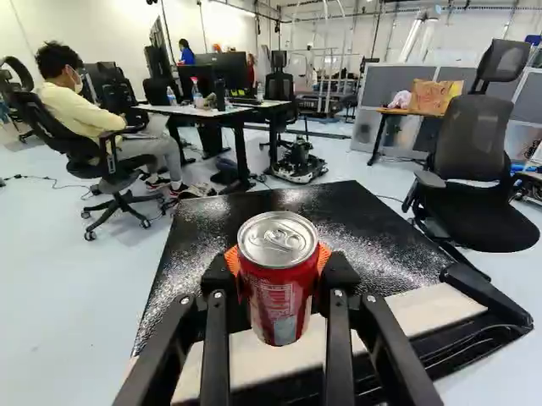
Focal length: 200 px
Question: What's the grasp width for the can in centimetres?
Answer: I'd put it at 4.9 cm.

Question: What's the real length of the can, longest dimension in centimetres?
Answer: About 10.7 cm, I think.

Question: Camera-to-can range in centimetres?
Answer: Looks like 13.3 cm.

